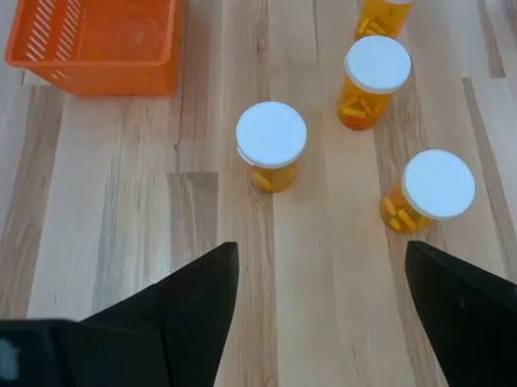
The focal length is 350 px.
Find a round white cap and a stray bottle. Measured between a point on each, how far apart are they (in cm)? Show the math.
Round white cap: at (438, 184), depth ~ 21.5 cm
Stray bottle: at (376, 59), depth ~ 24.3 cm
Gap in the image plane ~ 9.4 cm
Depth gap = 24.3 - 21.5 = 2.8 cm
Distance = sqrt(gap in the image plane**2 + depth gap**2) = sqrt(9.4**2 + 2.8**2) = 9.8 cm
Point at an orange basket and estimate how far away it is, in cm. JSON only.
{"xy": [96, 44], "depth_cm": 30.9}
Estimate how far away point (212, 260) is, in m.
0.090
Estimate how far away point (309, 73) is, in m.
0.314
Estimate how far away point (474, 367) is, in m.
0.072
